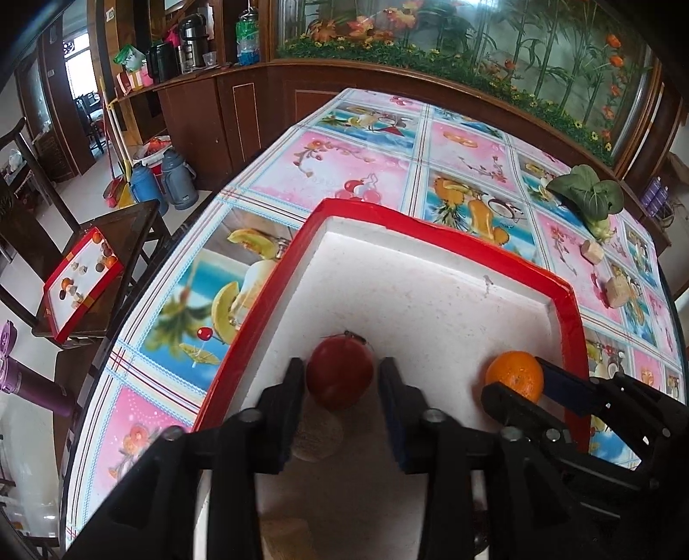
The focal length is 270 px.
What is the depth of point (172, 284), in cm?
14.3
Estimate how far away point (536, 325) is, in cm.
15.5
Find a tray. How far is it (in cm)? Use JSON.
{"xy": [436, 298], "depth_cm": 16.1}
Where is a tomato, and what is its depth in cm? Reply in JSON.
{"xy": [340, 364], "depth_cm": 10.0}
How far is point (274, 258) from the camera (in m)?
0.166
